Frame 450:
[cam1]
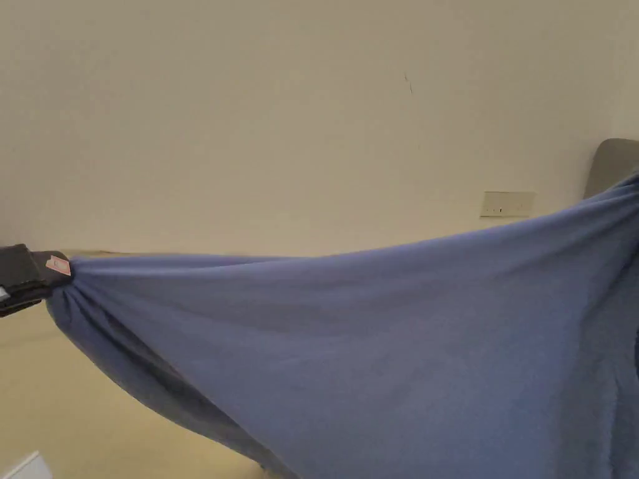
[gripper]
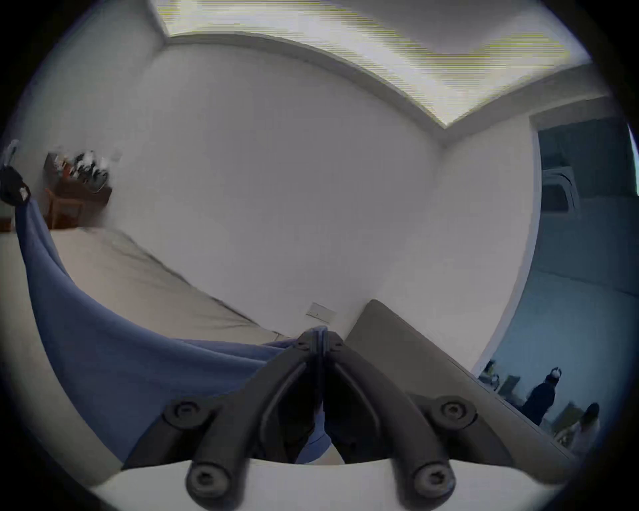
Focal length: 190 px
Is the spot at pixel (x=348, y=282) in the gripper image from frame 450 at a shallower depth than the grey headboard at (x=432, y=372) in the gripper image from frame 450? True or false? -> false
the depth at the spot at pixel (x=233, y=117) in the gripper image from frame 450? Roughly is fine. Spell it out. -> nine hundred sixty-eight millimetres
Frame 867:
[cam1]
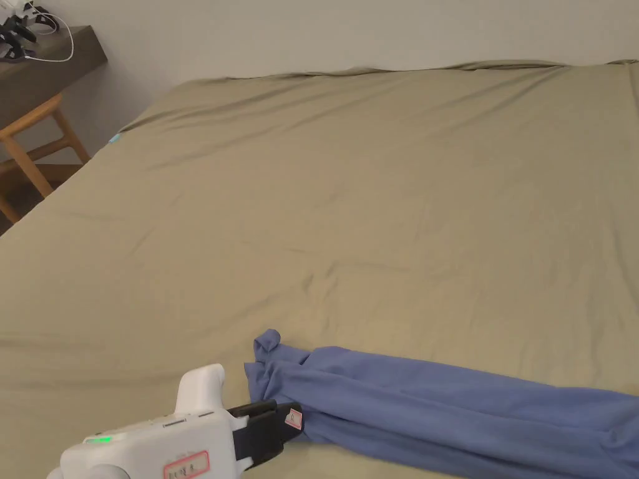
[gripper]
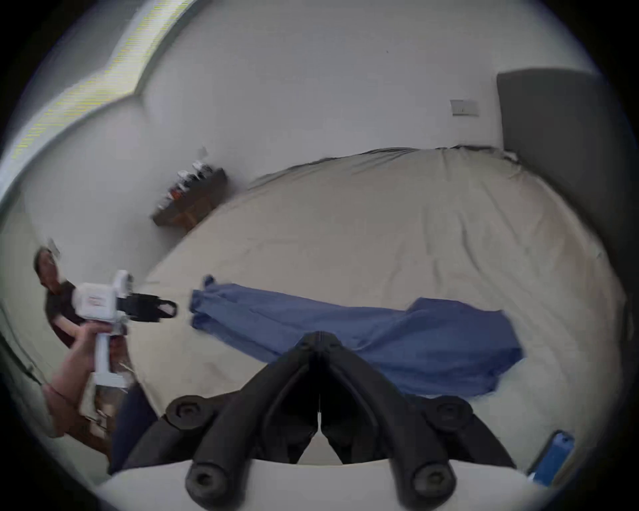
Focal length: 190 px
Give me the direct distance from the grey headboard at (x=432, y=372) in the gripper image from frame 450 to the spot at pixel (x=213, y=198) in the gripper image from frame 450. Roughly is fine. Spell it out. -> one thousand four hundred five millimetres
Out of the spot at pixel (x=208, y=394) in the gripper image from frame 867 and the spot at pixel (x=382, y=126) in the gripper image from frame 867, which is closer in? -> the spot at pixel (x=208, y=394) in the gripper image from frame 867
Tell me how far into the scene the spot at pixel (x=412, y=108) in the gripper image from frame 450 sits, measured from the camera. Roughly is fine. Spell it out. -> one thousand twenty-five millimetres
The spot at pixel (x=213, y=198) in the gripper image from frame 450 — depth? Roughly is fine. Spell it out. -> one thousand twenty-five millimetres
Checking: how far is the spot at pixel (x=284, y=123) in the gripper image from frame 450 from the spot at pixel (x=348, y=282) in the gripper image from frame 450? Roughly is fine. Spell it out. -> one thousand one hundred twenty-six millimetres
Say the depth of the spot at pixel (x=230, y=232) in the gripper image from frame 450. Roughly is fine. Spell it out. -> one thousand sixty-seven millimetres
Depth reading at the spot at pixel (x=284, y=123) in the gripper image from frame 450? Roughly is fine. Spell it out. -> one thousand twenty-two millimetres
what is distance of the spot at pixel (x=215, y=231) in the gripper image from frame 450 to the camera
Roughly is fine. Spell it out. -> one thousand fifty-two millimetres
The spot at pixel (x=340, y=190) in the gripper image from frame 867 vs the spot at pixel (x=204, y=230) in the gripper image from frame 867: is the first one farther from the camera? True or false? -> false
